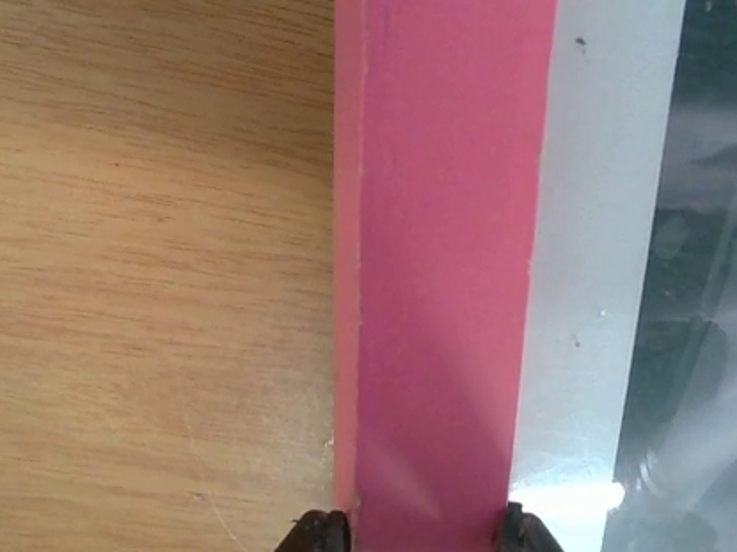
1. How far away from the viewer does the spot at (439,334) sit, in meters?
0.075 m
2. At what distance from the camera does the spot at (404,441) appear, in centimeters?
7.8 cm
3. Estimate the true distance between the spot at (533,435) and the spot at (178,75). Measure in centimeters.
10.8 cm
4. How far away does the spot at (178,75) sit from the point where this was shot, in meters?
0.140 m
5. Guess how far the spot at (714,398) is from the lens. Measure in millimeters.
158 mm
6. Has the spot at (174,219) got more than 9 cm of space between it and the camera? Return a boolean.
True
